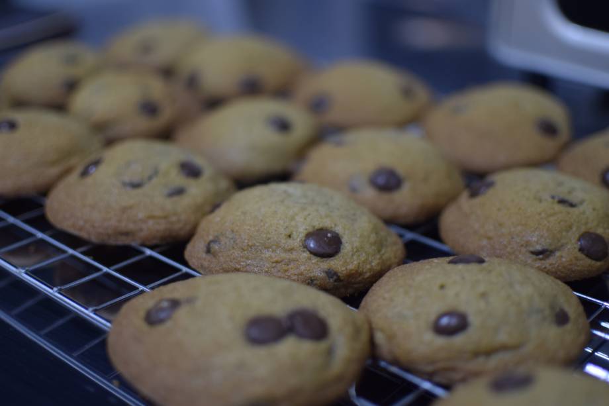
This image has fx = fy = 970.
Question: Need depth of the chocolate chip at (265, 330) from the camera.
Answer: 234 millimetres.

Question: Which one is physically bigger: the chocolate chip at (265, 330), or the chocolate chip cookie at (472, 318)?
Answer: The chocolate chip cookie.

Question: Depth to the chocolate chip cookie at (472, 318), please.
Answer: 244 millimetres.

